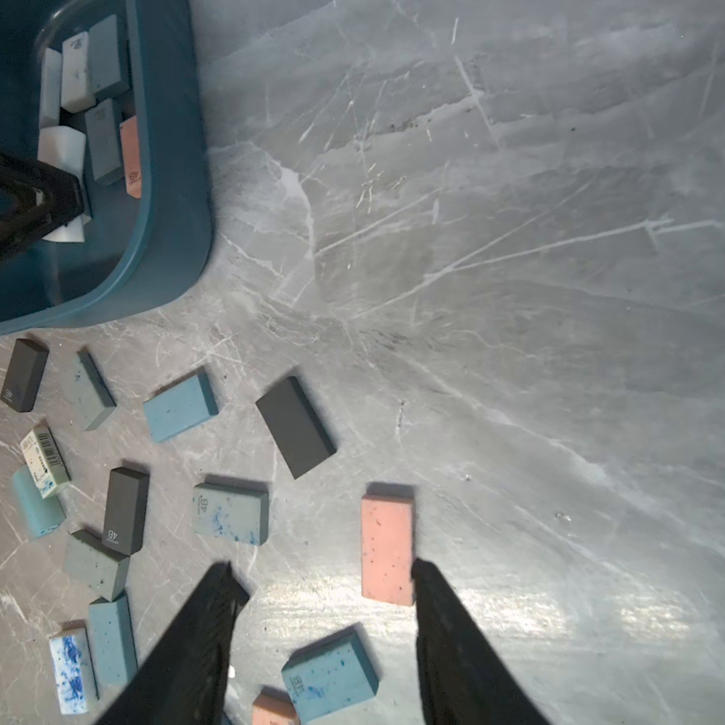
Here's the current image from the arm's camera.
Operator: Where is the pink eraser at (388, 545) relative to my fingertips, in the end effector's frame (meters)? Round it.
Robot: 0.03 m right, 0.07 m down, 0.07 m forward
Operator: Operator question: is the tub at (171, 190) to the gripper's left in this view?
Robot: Yes
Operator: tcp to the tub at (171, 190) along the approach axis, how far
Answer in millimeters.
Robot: 147 mm
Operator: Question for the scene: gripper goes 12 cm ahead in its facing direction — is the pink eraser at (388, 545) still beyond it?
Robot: No
